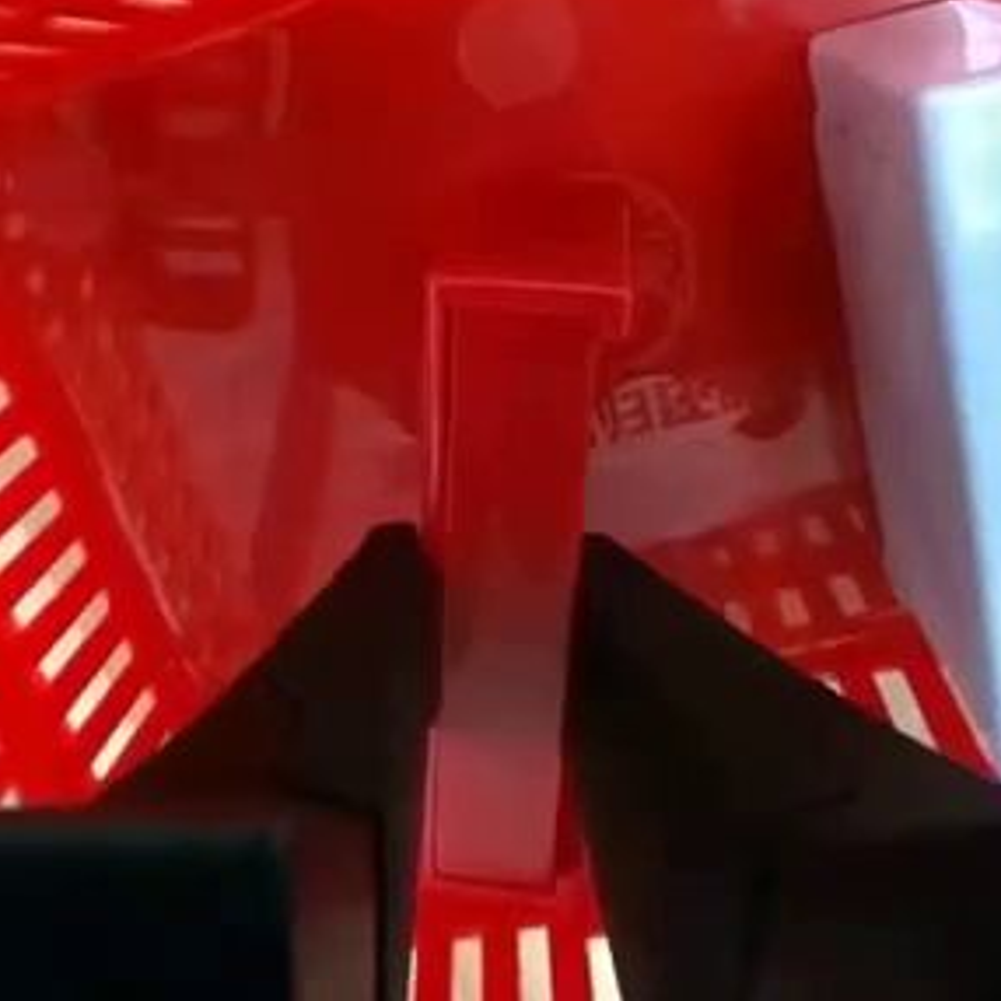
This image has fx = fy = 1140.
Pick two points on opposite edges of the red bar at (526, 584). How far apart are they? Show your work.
Physical size: about 6.8 cm
Opposite edges: (524, 887), (529, 187)
Size in pixels = sqrt((529 - 524)^2 + (887 - 187)^2) = 700 px
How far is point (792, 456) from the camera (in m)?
0.13
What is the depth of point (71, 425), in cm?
13.3
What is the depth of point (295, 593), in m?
0.14
